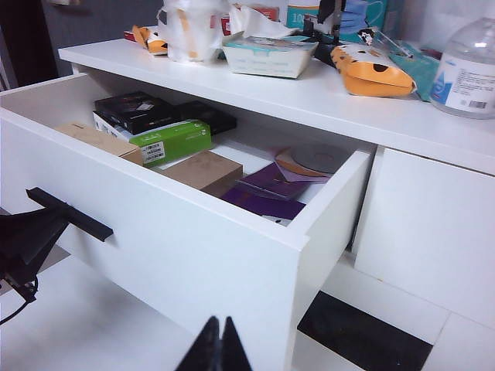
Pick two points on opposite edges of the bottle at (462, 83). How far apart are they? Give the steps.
Actual size ≈ 10.1 cm
Opposite edges: (462, 27), (462, 116)
Apparent size = 116 - 27 = 89 px
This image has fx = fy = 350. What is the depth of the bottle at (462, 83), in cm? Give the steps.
Distance = focal length · actual size / apparent size = 350 · 10.1 / 89 = 39.7 cm
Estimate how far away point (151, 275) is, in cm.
39.7
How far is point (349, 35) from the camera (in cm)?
77.8
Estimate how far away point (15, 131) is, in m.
0.431
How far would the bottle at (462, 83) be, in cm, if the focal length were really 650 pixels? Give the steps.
Distance = focal length · actual size / apparent size = 650 · 10.1 / 89 = 73.8 cm
